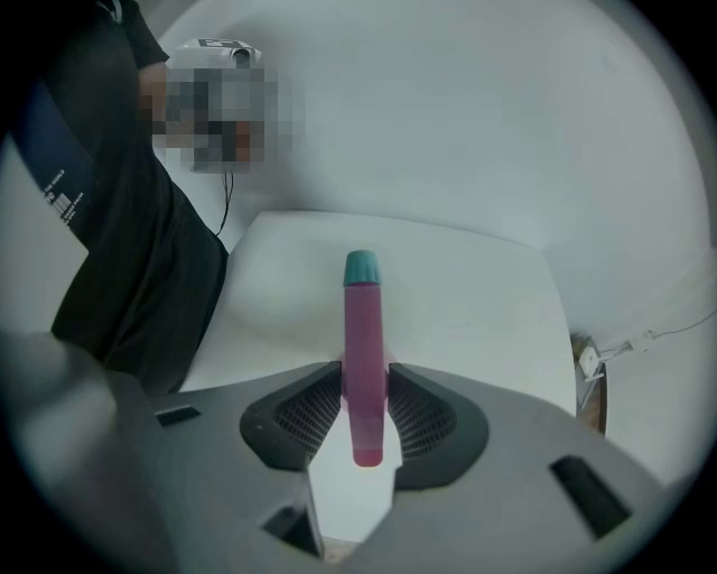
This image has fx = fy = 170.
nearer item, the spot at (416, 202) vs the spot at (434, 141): spot at (434, 141)
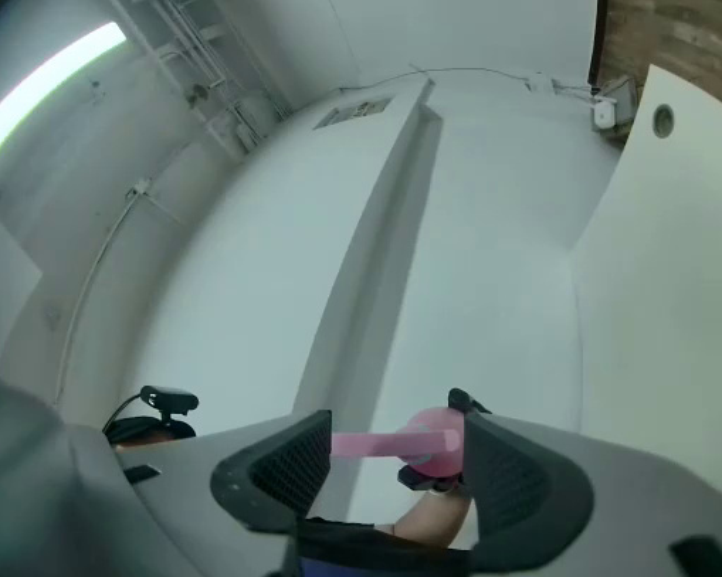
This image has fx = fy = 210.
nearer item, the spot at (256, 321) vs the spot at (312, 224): spot at (256, 321)
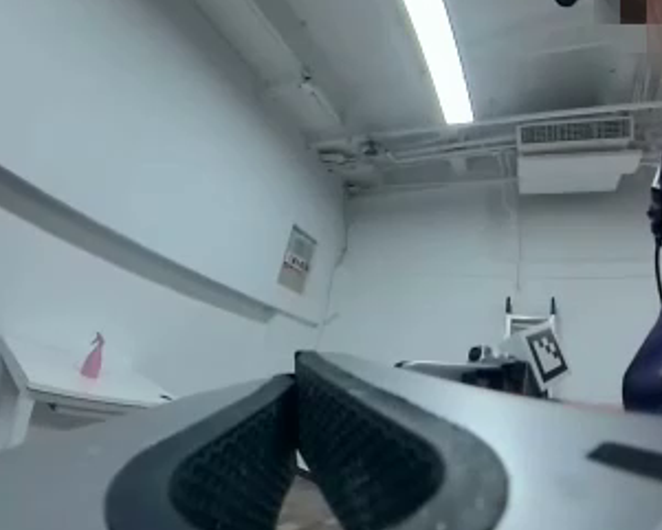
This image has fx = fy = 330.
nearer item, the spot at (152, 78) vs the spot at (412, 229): spot at (152, 78)
